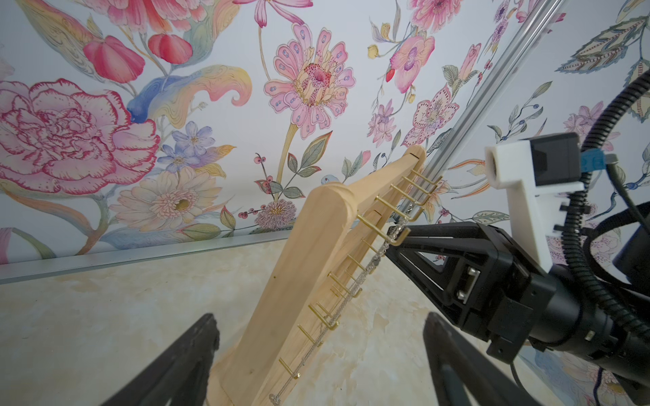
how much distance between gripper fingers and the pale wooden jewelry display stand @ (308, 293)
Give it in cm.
3.2 cm
